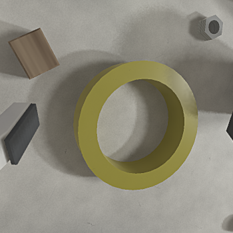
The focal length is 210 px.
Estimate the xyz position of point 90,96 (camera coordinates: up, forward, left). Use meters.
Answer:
(0.015, 0.149, 0.019)

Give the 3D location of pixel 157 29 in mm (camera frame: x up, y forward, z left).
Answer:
(77, 182, -36)

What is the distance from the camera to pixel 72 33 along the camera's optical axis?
15.9 centimetres

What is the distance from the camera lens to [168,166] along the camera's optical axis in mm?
183

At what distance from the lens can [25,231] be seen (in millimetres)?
177

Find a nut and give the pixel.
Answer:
(214, 28)

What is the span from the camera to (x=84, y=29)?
0.531 ft

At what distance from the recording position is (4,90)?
0.151 metres

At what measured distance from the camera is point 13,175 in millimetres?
165

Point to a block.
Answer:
(34,53)

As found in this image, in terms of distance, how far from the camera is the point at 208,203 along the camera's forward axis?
0.788ft

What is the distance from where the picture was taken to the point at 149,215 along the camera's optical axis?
216 millimetres
